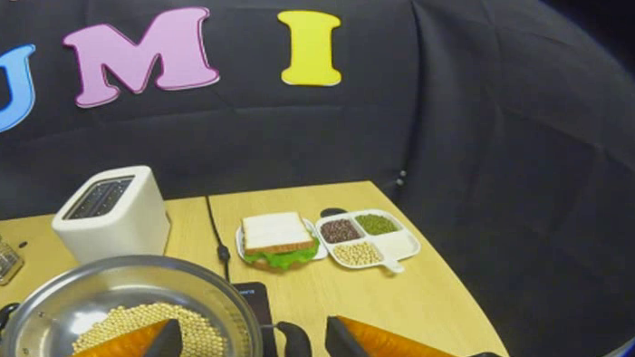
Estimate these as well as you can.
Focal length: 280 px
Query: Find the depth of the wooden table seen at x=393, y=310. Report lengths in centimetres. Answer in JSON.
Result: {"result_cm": 32.7}
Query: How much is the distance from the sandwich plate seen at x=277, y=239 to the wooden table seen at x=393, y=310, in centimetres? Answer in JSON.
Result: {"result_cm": 20.3}
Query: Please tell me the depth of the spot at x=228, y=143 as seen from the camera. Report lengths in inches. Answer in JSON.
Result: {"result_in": 22.3}
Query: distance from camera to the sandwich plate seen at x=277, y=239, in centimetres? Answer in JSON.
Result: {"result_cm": 37.2}
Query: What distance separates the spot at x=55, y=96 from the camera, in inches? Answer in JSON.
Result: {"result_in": 13.7}
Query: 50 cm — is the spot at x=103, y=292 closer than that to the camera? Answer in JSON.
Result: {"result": true}
